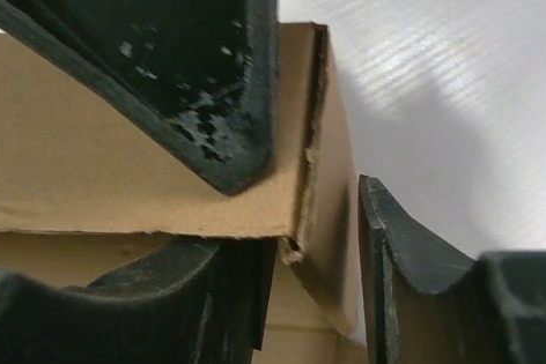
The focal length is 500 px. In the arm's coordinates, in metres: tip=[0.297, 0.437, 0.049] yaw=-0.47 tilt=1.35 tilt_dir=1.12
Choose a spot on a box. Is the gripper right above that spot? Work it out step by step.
Box: pixel (10, 130)
Spot straight below the gripper: (317, 189)
Offset right in the picture ≈ -0.059 m
Offset up in the picture ≈ -0.004 m
Picture right, in the arm's axes = (cos(yaw), sin(yaw)) = (cos(-0.47), sin(-0.47)) = (0.892, -0.453)
Picture up, in the arm's axes = (-sin(yaw), cos(yaw)) = (0.453, 0.892)
Move = offset right · picture right + offset up · picture up = -0.059 · (0.892, -0.453) + (-0.004) · (0.453, 0.892) = (-0.054, 0.023) m
New position = tip + move = (0.297, 0.437) + (-0.054, 0.023) = (0.243, 0.460) m
Length of the move = √((-0.054)² + 0.023²) = 0.059 m
Lined up (within 0.02 m)? 0.059 ≥ 0.02, so no
